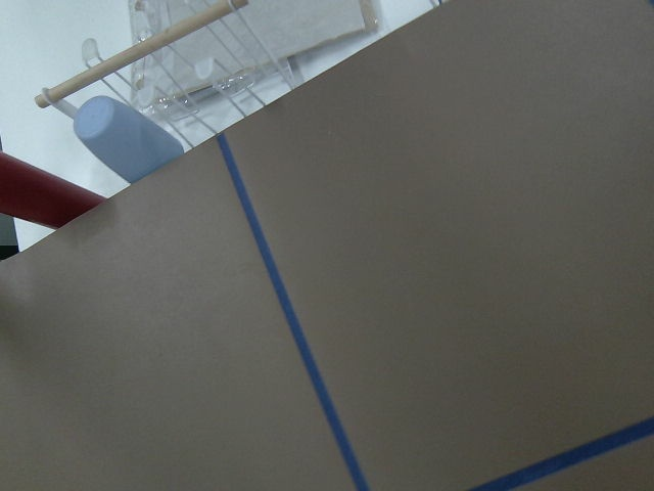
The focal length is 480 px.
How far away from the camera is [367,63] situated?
0.468 metres

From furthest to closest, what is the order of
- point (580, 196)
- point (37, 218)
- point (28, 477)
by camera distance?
point (37, 218), point (28, 477), point (580, 196)

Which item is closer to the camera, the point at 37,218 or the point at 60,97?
the point at 60,97

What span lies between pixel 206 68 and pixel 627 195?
0.386 metres

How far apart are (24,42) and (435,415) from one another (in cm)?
86.2

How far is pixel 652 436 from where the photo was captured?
0.325 m

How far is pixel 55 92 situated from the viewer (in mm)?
484

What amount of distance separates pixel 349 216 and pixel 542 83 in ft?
0.657

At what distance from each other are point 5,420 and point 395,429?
421 mm

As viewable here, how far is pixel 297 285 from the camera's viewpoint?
17.14 inches

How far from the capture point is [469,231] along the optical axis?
397 mm

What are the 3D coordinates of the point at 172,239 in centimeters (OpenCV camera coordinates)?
(-16.1, -0.9, 49.2)

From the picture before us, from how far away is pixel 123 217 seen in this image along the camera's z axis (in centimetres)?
52.0

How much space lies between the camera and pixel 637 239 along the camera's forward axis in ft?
1.169

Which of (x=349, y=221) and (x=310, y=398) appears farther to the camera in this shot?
(x=349, y=221)

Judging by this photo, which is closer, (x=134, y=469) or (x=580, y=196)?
(x=580, y=196)

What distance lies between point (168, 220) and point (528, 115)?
0.361 m

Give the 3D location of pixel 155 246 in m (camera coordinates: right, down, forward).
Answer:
(-0.179, -0.002, 0.496)

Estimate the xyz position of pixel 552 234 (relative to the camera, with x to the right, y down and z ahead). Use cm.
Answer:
(17.8, -1.1, 37.6)

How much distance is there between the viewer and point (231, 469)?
1.360 ft

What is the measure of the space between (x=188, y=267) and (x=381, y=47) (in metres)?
0.290

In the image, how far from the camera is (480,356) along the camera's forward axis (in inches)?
14.65

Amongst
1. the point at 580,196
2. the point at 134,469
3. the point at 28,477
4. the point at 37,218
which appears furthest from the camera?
the point at 37,218
